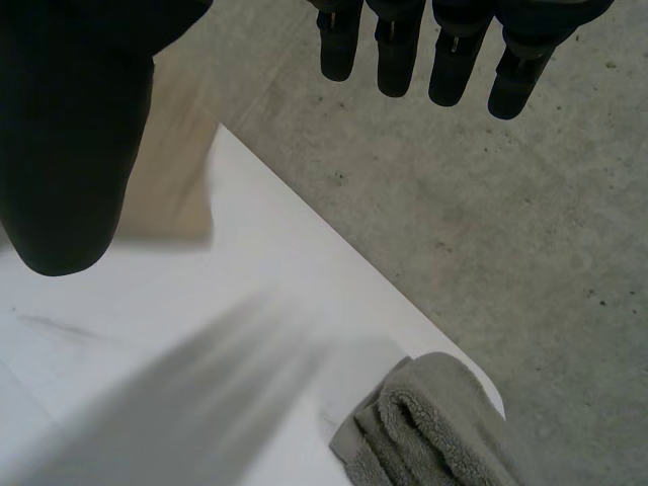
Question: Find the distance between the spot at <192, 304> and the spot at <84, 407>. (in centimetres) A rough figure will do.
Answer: Roughly 12 centimeters

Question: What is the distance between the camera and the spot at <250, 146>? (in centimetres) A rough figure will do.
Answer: Roughly 74 centimeters

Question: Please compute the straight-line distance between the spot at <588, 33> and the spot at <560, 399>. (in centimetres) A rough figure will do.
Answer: Roughly 55 centimeters

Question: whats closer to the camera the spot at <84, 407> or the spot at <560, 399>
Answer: The spot at <84, 407>

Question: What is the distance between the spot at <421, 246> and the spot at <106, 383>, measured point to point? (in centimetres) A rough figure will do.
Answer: Roughly 53 centimeters

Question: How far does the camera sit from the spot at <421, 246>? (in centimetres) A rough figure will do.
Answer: Roughly 67 centimeters

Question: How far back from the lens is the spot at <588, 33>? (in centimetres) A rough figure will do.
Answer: Roughly 54 centimeters

